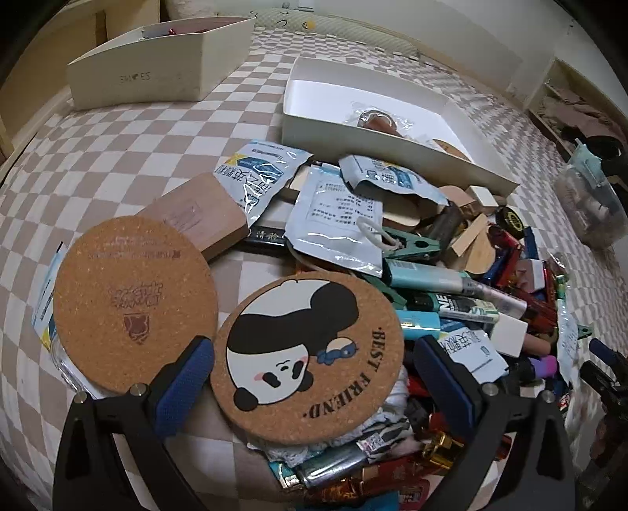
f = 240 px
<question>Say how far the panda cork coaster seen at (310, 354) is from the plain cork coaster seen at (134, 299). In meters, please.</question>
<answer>0.087</answer>
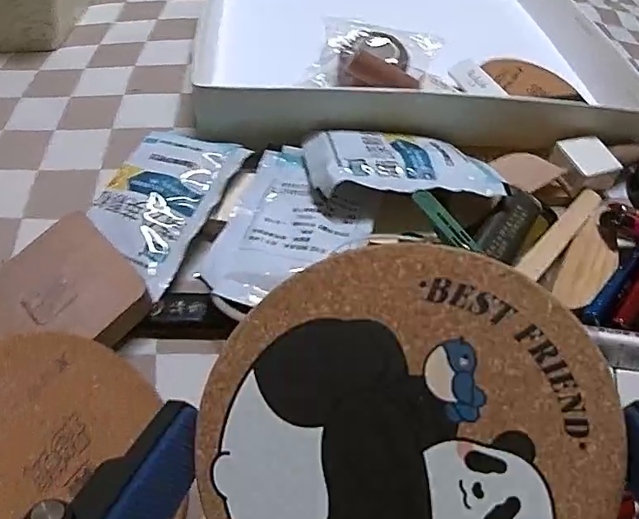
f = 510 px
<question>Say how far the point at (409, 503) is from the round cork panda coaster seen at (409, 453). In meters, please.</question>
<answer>0.011</answer>
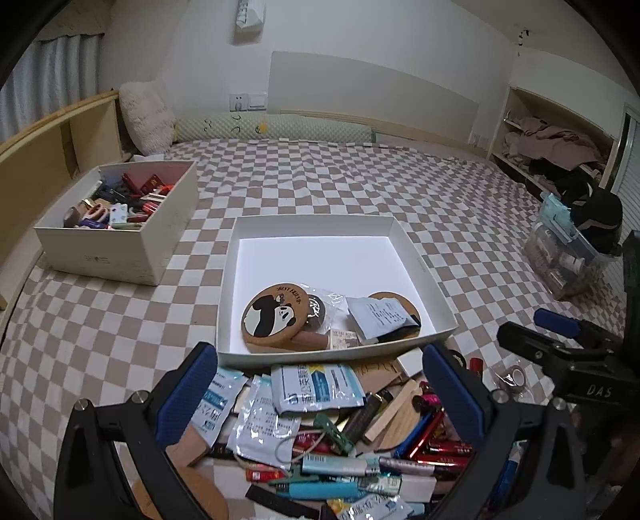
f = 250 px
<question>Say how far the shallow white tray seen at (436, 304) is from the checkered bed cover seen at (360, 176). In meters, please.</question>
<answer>0.510</answer>
